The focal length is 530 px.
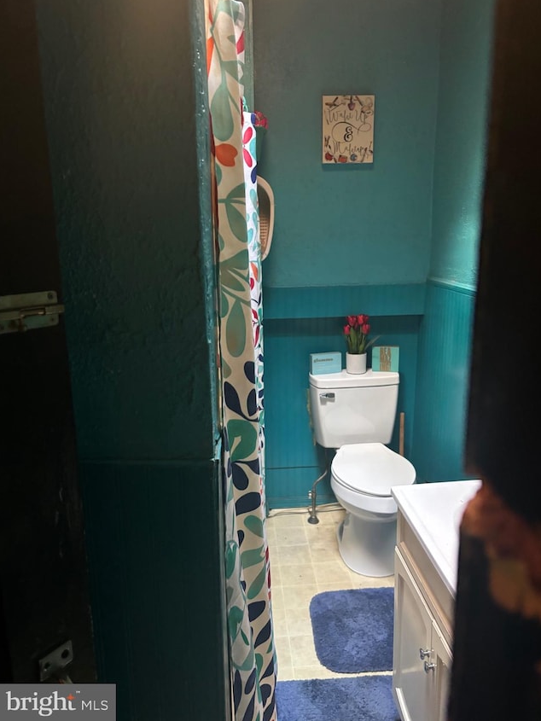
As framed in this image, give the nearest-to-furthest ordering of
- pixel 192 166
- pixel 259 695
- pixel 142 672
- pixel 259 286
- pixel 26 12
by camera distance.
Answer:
pixel 26 12 → pixel 192 166 → pixel 142 672 → pixel 259 695 → pixel 259 286

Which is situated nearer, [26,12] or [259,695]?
[26,12]

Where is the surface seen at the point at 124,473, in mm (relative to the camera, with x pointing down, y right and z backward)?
(188, -245, -891)

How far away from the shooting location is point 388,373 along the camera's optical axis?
256 centimetres

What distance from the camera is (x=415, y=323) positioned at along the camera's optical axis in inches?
104

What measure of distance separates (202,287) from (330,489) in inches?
86.8

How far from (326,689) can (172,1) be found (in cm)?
190

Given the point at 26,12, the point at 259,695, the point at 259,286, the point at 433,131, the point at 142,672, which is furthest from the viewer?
the point at 433,131

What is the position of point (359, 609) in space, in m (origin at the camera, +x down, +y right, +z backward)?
(0.98, 0.35, -2.10)

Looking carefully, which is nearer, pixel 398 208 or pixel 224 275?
pixel 224 275

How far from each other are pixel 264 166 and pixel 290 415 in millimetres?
1198

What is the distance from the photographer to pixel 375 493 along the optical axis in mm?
2138

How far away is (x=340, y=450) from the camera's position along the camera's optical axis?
249cm

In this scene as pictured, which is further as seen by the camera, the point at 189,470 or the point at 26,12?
the point at 189,470

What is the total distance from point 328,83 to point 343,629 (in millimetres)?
2256

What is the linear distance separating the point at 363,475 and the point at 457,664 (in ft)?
7.00

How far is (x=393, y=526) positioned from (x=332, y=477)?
1.10 feet

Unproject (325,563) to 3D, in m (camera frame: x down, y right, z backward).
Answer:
(0.92, 0.25, -2.41)

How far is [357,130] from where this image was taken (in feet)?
7.80

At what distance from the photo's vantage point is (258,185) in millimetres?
2390

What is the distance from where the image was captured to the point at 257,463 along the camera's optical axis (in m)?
1.08

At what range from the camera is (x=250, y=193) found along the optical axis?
1494 millimetres

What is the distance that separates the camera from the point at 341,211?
248 cm
